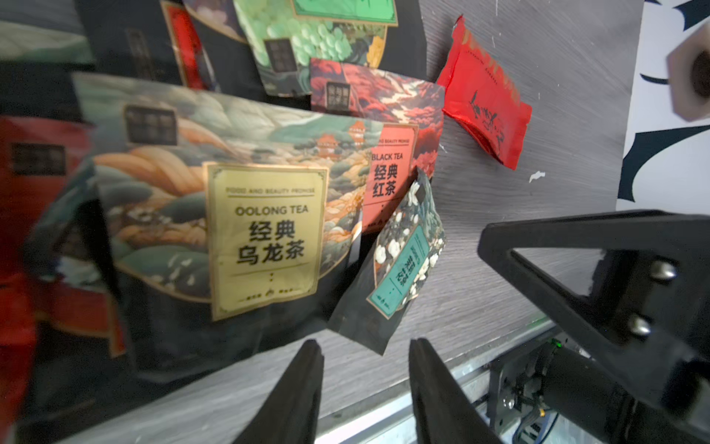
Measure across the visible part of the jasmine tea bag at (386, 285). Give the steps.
Actual size: about 8.2 cm
Edges: (354, 340), (434, 204)
Size in the image = sqrt((434 - 354)^2 + (340 - 204)^2) = 158 px
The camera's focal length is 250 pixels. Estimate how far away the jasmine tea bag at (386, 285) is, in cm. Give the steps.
Distance from the camera = focal length * actual size / size in the image = 250 * 8.2 / 158 = 13.0 cm
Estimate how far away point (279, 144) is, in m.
0.077
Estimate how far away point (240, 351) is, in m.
0.093
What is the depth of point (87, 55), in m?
0.077
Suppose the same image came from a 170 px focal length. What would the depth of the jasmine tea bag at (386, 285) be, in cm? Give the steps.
Distance from the camera = focal length * actual size / size in the image = 170 * 8.2 / 158 = 8.8 cm
